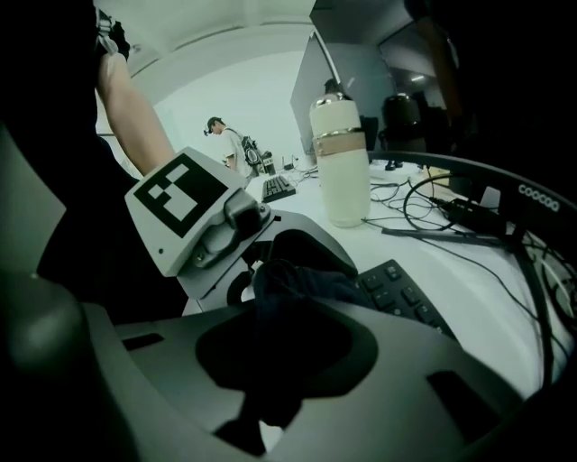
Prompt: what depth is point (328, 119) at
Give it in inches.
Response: Roughly 5.8 inches.

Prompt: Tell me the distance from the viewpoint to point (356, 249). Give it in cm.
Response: Roughly 18.0 centimeters.

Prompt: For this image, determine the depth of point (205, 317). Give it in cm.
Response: Roughly 6.2 centimeters.

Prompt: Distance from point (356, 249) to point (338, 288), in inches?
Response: Roughly 3.4 inches.

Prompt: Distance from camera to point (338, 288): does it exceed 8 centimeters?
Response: Yep.

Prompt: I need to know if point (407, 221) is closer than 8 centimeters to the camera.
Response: Nope.

